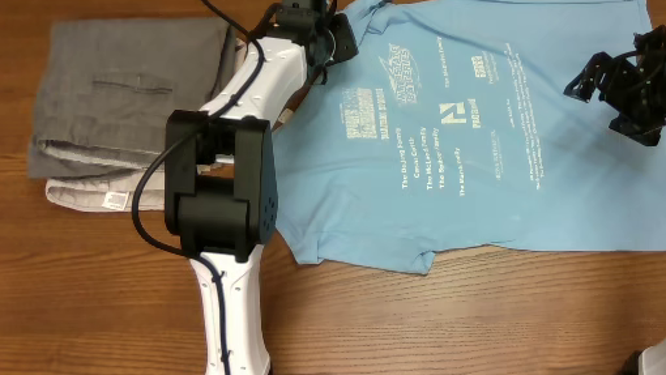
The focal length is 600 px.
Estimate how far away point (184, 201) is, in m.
0.558
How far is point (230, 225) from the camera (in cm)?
55.7
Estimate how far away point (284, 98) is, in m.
0.664
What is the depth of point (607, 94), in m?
0.766
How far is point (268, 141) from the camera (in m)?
0.553
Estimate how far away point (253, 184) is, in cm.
54.8
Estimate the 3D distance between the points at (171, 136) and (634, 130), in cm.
57.6
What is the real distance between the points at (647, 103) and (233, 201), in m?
0.506
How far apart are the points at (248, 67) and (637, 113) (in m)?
0.482
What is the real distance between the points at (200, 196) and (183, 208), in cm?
1.9
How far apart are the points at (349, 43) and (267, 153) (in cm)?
38.1
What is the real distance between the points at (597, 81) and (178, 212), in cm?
53.8
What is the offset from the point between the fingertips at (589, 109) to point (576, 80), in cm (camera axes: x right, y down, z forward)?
-3.1, -3.6, -4.3
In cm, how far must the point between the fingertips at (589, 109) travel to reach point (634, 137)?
7.7
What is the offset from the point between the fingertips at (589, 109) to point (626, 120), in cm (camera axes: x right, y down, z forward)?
2.3, 2.3, -8.5
